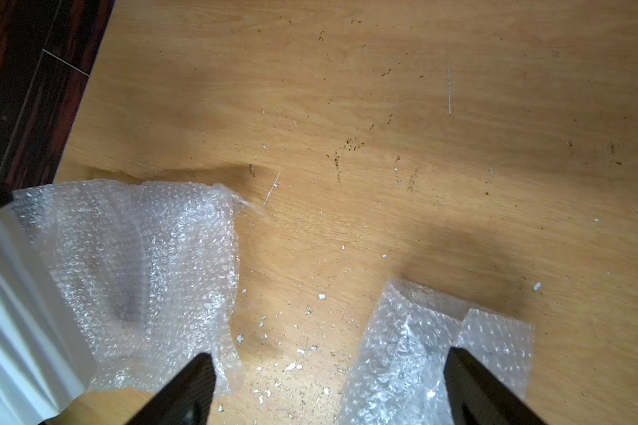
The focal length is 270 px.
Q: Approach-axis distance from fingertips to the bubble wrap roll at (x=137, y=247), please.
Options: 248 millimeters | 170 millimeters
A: 248 millimeters
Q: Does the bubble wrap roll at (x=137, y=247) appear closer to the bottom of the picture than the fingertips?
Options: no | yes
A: no
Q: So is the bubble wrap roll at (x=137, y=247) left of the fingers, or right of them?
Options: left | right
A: left
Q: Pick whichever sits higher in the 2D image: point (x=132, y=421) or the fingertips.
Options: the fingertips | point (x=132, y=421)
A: the fingertips
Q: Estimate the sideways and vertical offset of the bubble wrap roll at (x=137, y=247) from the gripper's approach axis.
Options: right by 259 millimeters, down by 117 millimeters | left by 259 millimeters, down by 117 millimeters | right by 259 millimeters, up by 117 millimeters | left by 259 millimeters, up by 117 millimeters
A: left by 259 millimeters, down by 117 millimeters
